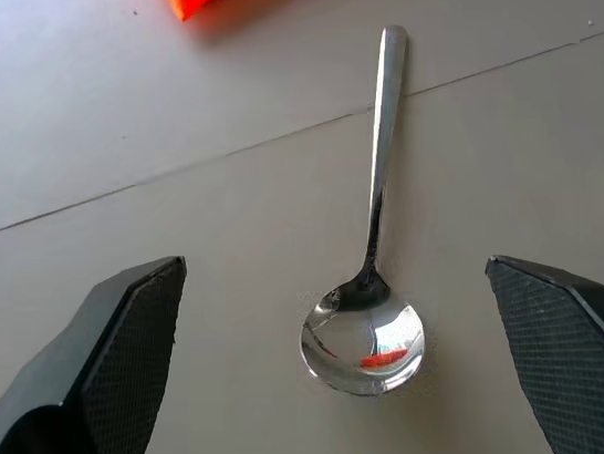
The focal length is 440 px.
Q1. Quick one: depth of the point at (126, 187)? No need to be exact. Reply in plain English.
A1. I'd say 0.22 metres.

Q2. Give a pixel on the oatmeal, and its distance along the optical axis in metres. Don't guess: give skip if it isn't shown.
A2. skip

Q3. Which is closer to where the photo was taken from, the spoon seen at (368, 305) or the point at (379, 132)? Reply in plain English. Don't guess: give skip if it isn't shown.
A3. That would be the spoon seen at (368, 305).

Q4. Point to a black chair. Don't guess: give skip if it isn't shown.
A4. skip

Q5. whats closer to the camera the point at (129, 350) or the point at (344, 83)
Reply in plain English.
A5. The point at (129, 350) is closest.

